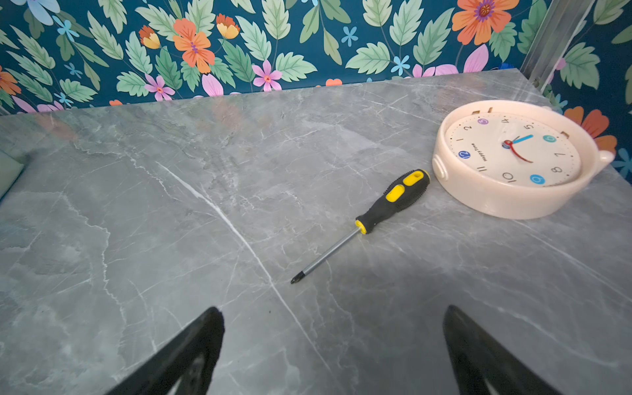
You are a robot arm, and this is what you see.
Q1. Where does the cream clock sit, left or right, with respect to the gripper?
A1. right

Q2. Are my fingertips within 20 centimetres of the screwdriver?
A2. yes

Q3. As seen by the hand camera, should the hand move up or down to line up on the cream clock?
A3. up

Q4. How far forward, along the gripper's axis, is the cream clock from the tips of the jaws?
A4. approx. 12.8 centimetres

